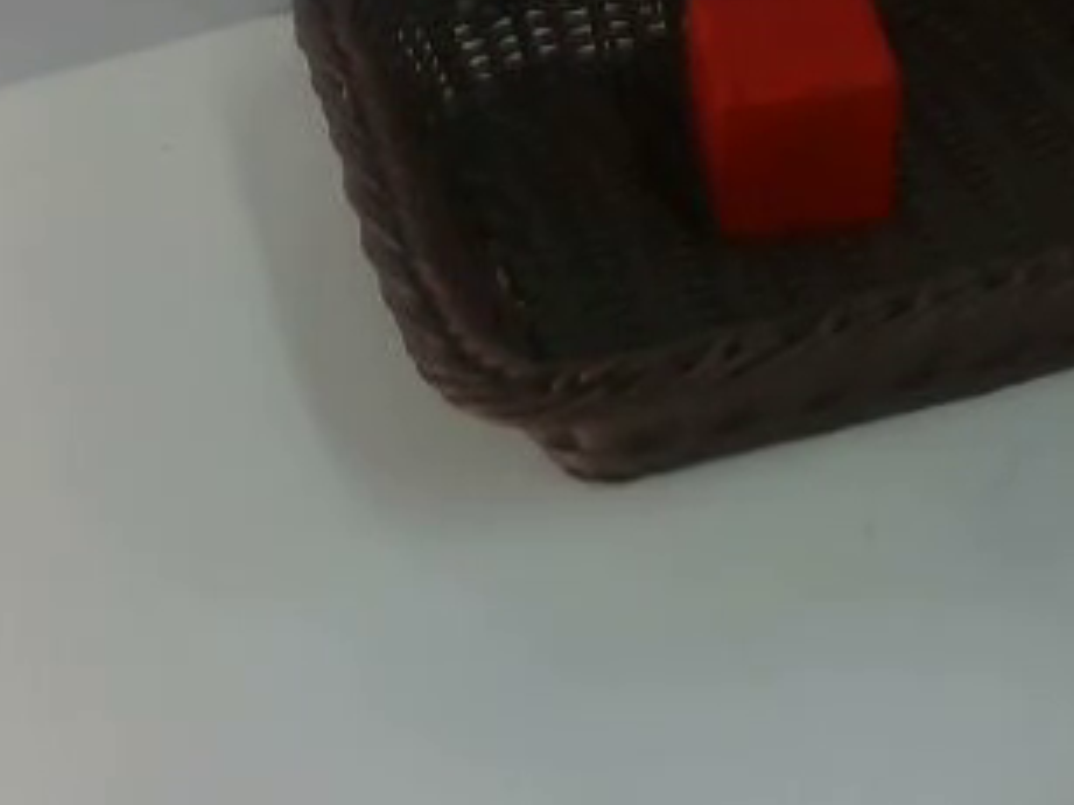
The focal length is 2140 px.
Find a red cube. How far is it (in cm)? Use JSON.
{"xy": [792, 71], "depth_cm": 56.5}
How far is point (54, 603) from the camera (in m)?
0.550
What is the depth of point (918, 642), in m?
0.541
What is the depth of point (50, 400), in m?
0.590
